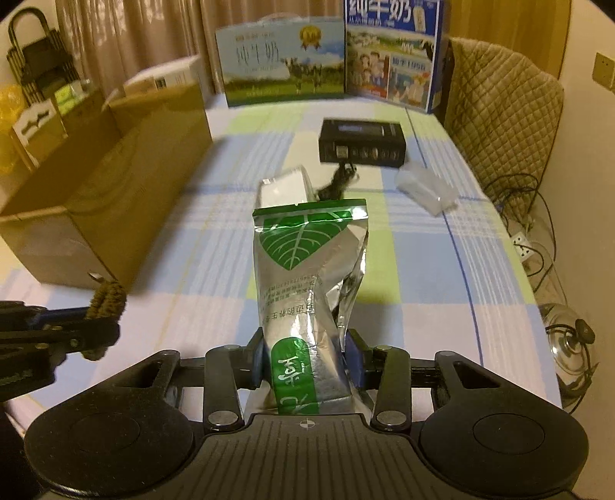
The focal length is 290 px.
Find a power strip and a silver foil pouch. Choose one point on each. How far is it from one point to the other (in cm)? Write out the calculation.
Power strip: pixel (519, 238), depth ~ 60.7 cm
Silver foil pouch: pixel (308, 247), depth ~ 14.7 cm
Difference across the image ~ 56.7 cm
Depth difference = 60.7 - 14.7 = 46.0 cm
Distance = sqrt(difference across the image**2 + depth difference**2) = sqrt(56.7**2 + 46.0**2) = 73.0 cm
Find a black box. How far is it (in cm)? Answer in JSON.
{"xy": [355, 141], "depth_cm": 37.4}
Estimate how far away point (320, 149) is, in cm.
39.2
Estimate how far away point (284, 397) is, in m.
0.10
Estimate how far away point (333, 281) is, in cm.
13.5
